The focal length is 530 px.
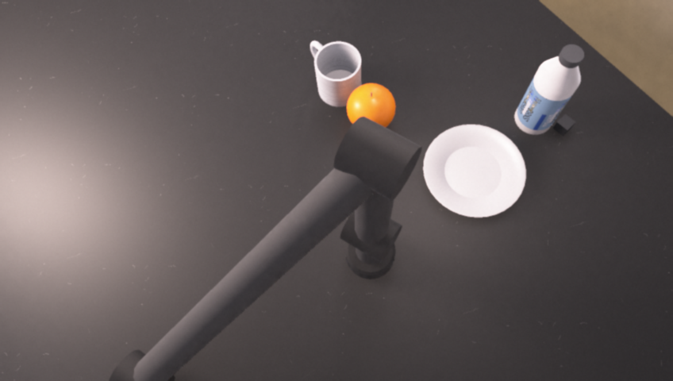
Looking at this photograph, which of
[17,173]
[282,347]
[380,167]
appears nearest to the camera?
[380,167]

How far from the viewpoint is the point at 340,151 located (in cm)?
47.6

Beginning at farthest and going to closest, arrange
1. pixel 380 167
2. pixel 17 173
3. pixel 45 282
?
1. pixel 17 173
2. pixel 45 282
3. pixel 380 167

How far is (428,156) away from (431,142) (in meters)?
0.036

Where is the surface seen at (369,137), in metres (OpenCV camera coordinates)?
(0.029, -0.047, 0.471)

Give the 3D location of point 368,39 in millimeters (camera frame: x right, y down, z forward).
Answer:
(59, -275, 961)

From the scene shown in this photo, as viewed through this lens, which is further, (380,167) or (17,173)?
(17,173)

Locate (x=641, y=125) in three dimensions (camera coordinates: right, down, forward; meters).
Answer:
(0.505, -0.108, 0.872)

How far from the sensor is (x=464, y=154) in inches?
34.04

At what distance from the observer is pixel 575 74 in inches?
29.19

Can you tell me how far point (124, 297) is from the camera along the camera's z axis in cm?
81.1

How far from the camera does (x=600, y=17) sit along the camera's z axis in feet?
4.277

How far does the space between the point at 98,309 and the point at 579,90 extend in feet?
2.821

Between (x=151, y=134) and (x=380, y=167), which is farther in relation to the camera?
(x=151, y=134)

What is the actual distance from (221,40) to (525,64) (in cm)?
55.0

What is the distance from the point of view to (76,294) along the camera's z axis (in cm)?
81.6

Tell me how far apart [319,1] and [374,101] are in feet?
0.944

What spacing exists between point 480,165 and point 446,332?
272 mm

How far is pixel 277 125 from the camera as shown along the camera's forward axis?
0.906 meters

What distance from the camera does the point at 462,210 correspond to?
32.26 inches

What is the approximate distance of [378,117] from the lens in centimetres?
83.4

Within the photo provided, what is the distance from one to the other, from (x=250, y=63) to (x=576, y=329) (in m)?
0.690
